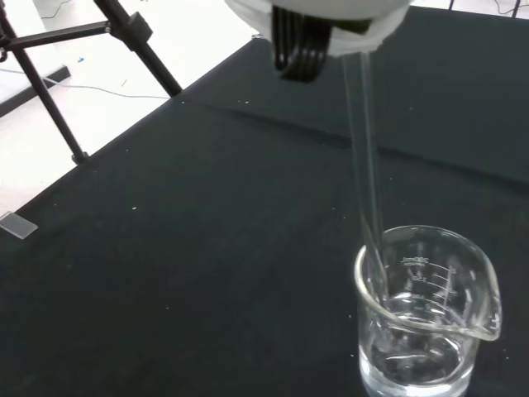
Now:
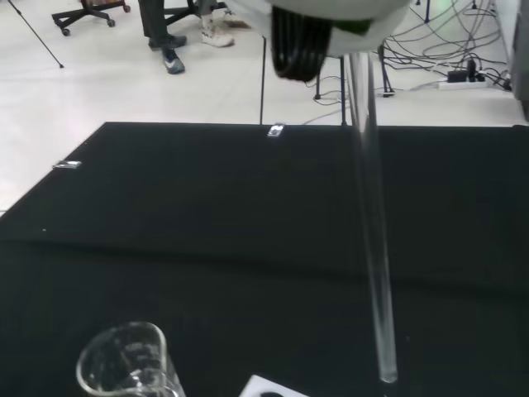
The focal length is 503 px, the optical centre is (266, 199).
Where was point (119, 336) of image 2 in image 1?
[402, 240]
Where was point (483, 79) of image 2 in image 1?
out of view
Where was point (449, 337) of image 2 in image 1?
out of view
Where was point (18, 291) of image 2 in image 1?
[223, 164]
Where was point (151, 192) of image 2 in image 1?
[378, 79]
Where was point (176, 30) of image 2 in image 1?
out of view
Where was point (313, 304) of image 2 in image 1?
out of view
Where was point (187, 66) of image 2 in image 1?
out of view
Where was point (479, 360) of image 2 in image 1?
out of view
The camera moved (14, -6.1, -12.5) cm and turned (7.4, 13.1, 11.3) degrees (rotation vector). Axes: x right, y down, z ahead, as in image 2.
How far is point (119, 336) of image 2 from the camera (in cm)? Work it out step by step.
Match in image 1: (402, 240)
Lens distortion: small
With the camera's turn undone = (402, 240) rotated by (-7.4, -13.1, -11.3) degrees = (297, 288)
Disparity in x = 297 − 119 = 178 px
Pixels from centre = 297 − 266 = 31 px
Depth = (focal length × move right − pixels from centre × move ahead) ÷ disparity = (503 × 14 − 31 × (-12.5)) ÷ 178 = (7042 − (-387.5)) ÷ 178 = 7429.5 ÷ 178 = 41.7 cm
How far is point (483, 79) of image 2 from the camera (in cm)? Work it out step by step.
Match in image 1: out of view, so can't triangulate
Estimated depth ≈ 265.3 cm
